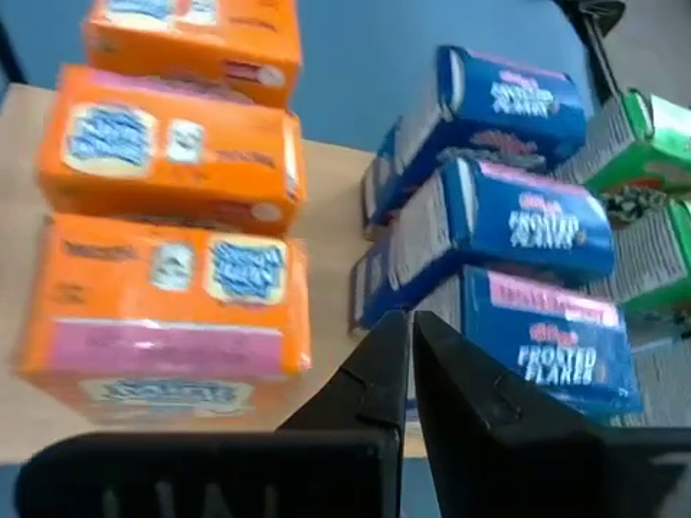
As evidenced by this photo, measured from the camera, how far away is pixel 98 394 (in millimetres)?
136

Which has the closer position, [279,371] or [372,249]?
[279,371]

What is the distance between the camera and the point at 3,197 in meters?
0.25

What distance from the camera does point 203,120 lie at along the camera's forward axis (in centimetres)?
14.5

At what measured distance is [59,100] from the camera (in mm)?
141

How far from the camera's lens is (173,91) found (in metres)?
0.15

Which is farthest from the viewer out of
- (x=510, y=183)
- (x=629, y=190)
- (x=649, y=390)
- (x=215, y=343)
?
(x=629, y=190)

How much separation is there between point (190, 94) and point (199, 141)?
0.02 m

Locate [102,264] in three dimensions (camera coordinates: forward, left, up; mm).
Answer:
(125, 62, -1)

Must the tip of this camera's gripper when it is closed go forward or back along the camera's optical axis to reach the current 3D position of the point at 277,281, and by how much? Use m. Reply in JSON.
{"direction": "forward", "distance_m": 0.028}

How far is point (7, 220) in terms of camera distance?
0.794ft

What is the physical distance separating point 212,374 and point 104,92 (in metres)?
0.09

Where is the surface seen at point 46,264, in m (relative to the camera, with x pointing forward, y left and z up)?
(0.123, 0.075, -0.001)

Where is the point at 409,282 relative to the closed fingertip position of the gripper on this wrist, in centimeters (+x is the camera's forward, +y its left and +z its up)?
(8.6, -0.9, 0.9)

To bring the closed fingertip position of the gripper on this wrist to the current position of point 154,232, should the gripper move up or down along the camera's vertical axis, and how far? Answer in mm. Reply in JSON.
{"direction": "up", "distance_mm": 26}

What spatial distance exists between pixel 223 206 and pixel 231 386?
55 millimetres

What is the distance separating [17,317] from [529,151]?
0.25 meters

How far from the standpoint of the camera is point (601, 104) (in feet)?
1.67

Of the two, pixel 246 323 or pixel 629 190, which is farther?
pixel 629 190

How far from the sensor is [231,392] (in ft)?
0.46

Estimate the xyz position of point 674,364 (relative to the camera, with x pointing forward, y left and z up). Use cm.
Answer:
(20.1, -14.8, -4.8)

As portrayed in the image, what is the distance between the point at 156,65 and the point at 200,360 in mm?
112

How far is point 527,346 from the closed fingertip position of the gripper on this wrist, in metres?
0.06

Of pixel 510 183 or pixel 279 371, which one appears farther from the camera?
pixel 510 183

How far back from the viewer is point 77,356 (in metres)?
0.12

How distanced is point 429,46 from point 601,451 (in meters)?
0.49

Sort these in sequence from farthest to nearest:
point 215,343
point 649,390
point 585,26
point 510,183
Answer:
point 585,26 → point 649,390 → point 510,183 → point 215,343
